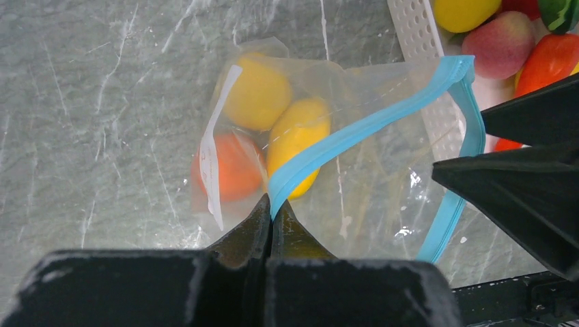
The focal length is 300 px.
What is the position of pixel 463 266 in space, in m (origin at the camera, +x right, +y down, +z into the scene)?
(0.253, 0.147, 0.423)

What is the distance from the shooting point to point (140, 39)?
334 mm

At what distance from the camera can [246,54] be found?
0.35 meters

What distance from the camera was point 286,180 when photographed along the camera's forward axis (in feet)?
0.41

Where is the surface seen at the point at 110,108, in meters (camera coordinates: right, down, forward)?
(-0.207, -0.066, 0.340)

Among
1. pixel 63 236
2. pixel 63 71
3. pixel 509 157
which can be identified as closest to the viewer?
pixel 509 157

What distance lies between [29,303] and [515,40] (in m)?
0.42

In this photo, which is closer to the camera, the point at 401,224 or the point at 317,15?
the point at 317,15

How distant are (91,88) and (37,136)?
0.08 m

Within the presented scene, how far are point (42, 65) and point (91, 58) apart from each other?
2.09 inches

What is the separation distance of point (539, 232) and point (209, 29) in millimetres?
350

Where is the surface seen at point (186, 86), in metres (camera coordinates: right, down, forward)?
(-0.120, -0.094, 0.347)

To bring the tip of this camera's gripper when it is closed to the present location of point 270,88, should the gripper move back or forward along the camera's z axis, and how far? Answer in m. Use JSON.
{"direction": "forward", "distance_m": 0.186}

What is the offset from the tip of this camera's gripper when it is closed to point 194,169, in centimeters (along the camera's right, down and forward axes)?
(-10.9, -1.3, 21.1)

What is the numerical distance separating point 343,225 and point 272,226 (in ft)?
1.01

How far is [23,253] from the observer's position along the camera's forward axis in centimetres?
35.0

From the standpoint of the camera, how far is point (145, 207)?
1.180 ft

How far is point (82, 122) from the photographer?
339 mm

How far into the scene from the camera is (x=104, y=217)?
356 mm

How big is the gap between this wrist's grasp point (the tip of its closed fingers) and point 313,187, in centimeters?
23.6

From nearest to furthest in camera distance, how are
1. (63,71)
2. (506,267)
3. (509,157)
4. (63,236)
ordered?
(509,157) → (63,71) → (63,236) → (506,267)

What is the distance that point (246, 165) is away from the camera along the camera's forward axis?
0.34 meters

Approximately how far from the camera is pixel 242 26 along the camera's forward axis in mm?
345

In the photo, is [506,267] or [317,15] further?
[506,267]

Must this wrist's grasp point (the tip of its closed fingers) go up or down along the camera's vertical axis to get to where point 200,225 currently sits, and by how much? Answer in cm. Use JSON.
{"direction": "down", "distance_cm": 5.8}

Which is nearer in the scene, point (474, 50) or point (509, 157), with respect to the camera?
point (509, 157)

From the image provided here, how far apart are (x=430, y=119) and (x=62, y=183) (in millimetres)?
455
